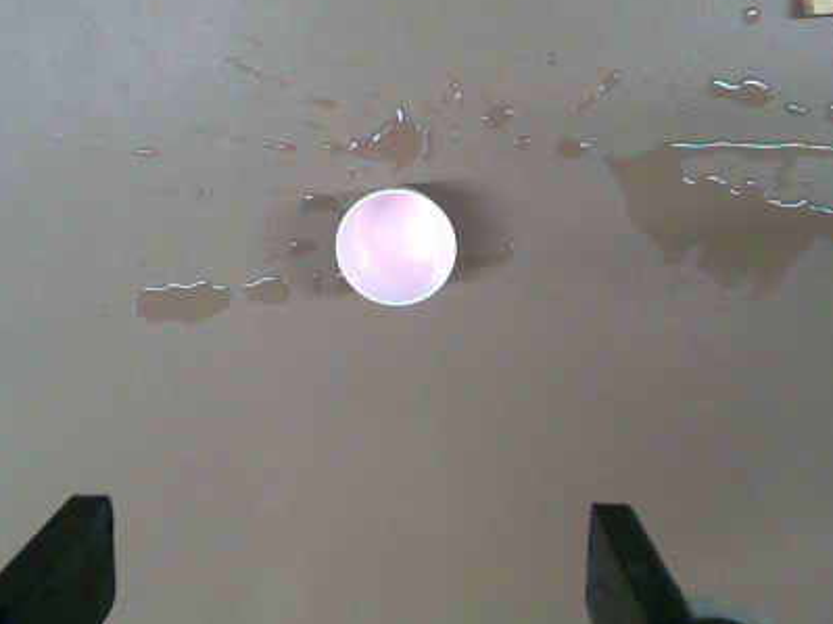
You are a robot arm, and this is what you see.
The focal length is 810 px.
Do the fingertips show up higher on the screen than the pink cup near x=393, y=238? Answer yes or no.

no

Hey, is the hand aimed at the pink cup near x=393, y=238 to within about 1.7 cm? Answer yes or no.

no

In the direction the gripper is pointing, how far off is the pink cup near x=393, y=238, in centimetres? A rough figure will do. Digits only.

39

